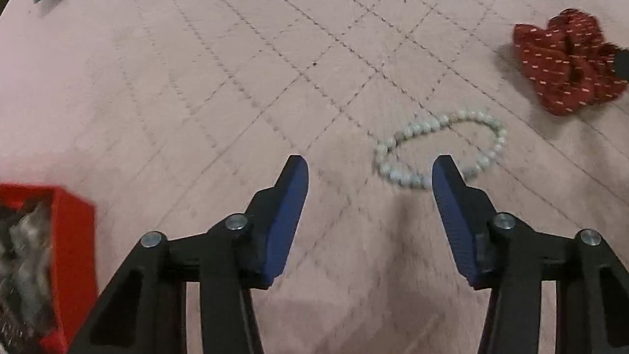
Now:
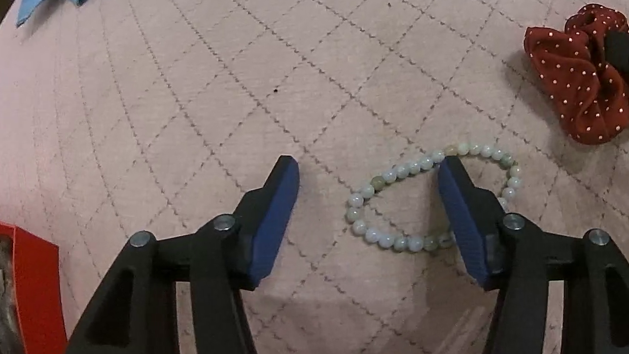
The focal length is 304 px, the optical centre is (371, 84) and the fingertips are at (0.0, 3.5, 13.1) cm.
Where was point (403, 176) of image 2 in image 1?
[417, 133]
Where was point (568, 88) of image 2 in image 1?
[545, 72]
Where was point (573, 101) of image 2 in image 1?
[548, 82]
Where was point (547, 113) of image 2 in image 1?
[527, 91]
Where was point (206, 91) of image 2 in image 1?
[252, 62]
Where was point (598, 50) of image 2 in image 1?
[571, 45]
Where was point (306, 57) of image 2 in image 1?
[338, 39]
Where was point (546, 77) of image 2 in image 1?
[528, 63]
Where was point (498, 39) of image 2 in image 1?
[491, 33]
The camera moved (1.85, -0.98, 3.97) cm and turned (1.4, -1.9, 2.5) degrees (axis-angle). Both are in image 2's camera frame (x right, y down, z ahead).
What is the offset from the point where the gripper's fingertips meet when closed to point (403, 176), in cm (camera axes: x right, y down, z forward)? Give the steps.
Match in image 1: (417, 133)
Lens distortion: too large to triangulate
Depth by eye ≈ 12.0 cm
Right of the camera = (x − centre x) × depth ÷ focal length = (403 − 371) × 12.0 ÷ 304 = 1.3 cm
Down from the camera = (y − centre y) × depth ÷ focal length = (176 − 84) × 12.0 ÷ 304 = 3.6 cm
Offset = (right, down, depth) − fingertips = (1.3, 3.6, 12.0) − (0.0, 3.5, 13.1) = (1.3, 0.1, -1.1) cm
Is that point where the fingertips would close? yes
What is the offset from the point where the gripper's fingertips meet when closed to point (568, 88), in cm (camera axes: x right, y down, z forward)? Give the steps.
Match in image 1: (545, 72)
Lens distortion: too large to triangulate
Depth by eye ≈ 11.9 cm
Right of the camera ≈ 9.1 cm
Down from the camera ≈ 0.2 cm
Offset = (right, down, depth) − fingertips = (9.1, 0.2, 11.9) − (0.0, 3.5, 13.1) = (9.1, -3.3, -1.2) cm
Is that point where the fingertips would close? no
